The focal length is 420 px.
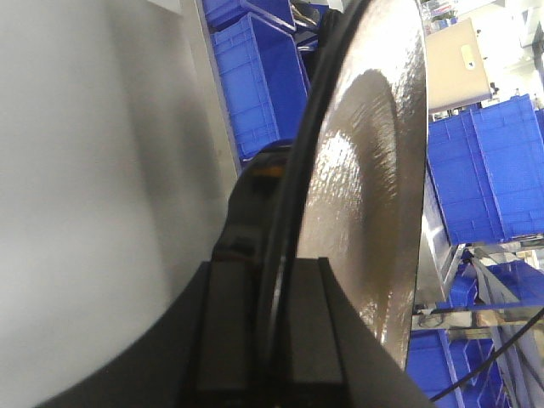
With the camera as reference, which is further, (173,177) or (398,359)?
(173,177)

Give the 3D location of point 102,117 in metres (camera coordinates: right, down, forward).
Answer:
(-0.502, -0.213, 1.323)

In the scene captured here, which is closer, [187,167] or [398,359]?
[398,359]

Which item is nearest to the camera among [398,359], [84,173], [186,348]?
[186,348]

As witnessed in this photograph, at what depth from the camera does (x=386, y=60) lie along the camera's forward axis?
16.7cm

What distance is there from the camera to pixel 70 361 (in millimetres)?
1050

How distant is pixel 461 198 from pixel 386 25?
1289 mm

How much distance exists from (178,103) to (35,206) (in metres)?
0.746

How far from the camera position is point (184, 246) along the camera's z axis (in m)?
1.489

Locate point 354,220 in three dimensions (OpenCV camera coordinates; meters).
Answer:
(0.046, 0.018, 0.209)

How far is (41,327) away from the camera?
1011 mm

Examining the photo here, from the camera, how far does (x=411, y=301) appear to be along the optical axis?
0.818 feet

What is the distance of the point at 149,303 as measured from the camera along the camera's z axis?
50.99 inches

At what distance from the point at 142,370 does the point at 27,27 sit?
4.476 ft

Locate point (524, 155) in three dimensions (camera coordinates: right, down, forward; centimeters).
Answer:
(75.2, -8.7, 121.1)

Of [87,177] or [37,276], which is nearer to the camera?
[37,276]

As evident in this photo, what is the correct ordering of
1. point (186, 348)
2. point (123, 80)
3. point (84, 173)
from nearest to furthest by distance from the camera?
1. point (186, 348)
2. point (84, 173)
3. point (123, 80)

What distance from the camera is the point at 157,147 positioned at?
59.09 inches

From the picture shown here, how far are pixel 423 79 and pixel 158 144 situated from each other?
4.479 feet

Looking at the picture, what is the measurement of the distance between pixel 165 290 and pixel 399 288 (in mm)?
1218

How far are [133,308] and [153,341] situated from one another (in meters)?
1.258

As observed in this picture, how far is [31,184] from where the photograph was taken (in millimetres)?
1078

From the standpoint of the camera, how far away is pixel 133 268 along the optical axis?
4.198 feet
